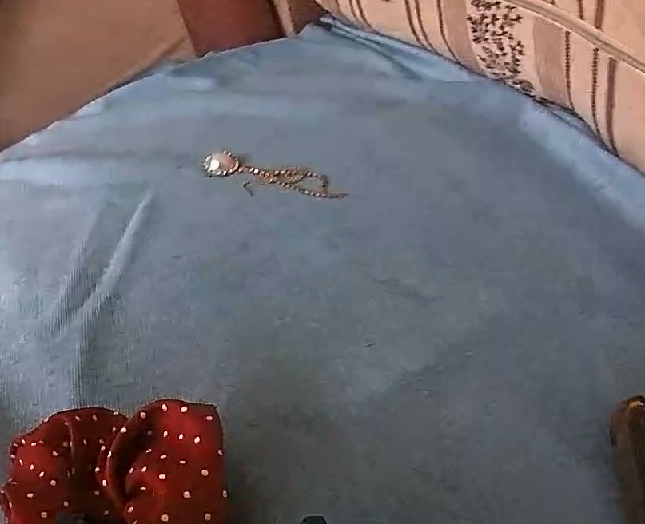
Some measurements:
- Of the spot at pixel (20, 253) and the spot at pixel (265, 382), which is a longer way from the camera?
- The spot at pixel (20, 253).
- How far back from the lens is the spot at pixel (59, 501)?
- 10.3 centimeters.
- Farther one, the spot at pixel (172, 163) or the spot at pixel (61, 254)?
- The spot at pixel (172, 163).
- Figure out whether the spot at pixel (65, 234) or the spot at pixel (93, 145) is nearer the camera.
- The spot at pixel (65, 234).
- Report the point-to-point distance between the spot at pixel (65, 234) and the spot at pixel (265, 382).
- 16.0 centimeters.
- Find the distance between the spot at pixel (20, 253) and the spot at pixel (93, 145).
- 12.5 centimeters.
